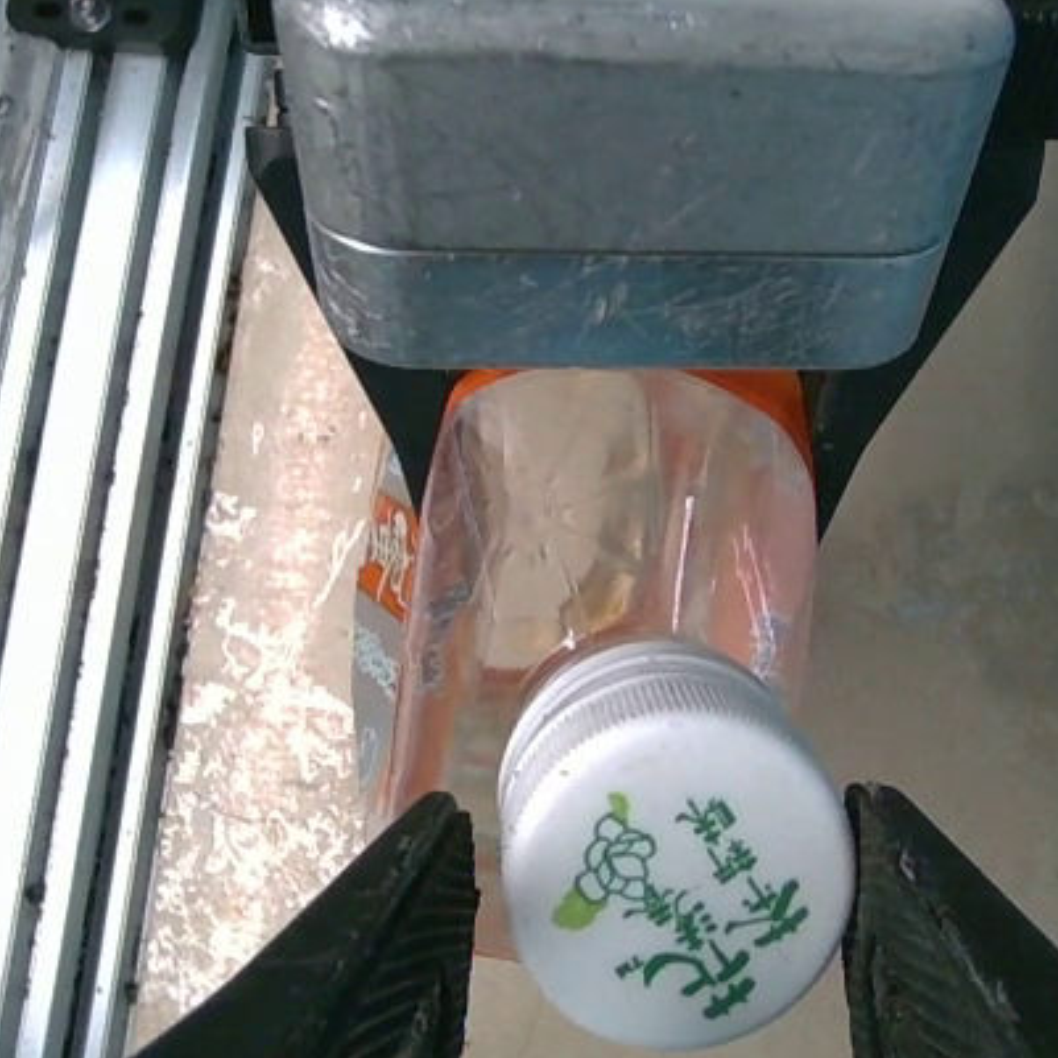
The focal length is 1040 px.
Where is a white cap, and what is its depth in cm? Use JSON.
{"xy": [676, 827], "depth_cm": 8.4}
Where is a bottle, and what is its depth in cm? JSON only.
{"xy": [682, 510], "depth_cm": 14.2}
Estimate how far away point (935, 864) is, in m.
0.075
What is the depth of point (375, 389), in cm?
13.4
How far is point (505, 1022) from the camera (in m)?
0.346
